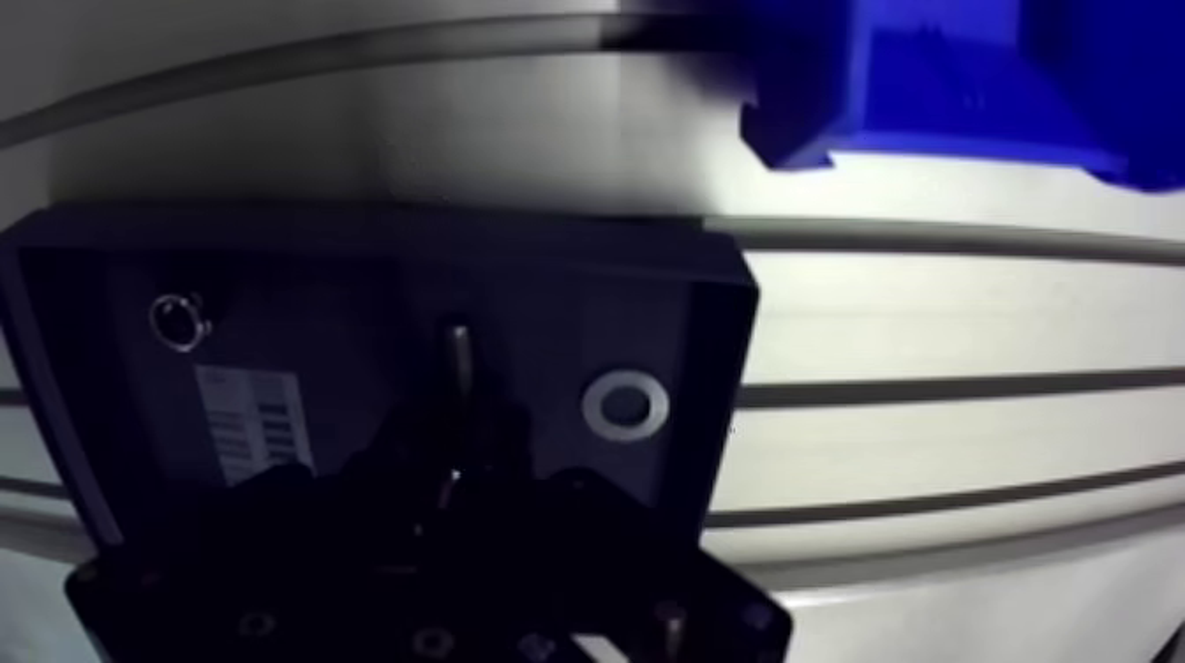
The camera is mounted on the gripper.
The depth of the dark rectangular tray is 6.7 inches.
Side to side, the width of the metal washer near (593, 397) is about 0.9 inches.
